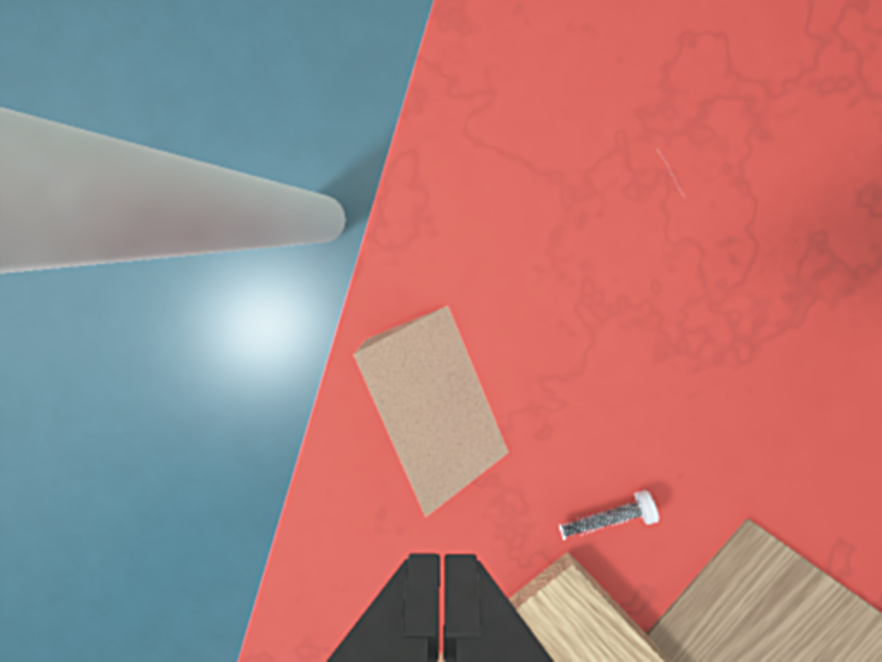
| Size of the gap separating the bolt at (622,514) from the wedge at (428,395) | 4 centimetres |
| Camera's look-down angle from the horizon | 80° |
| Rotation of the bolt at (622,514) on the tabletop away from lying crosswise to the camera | 18° |
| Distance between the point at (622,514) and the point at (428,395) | 11 centimetres |
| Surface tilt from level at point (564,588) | 0° |
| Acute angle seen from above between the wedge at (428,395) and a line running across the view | 68° |
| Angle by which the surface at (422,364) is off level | 40° |
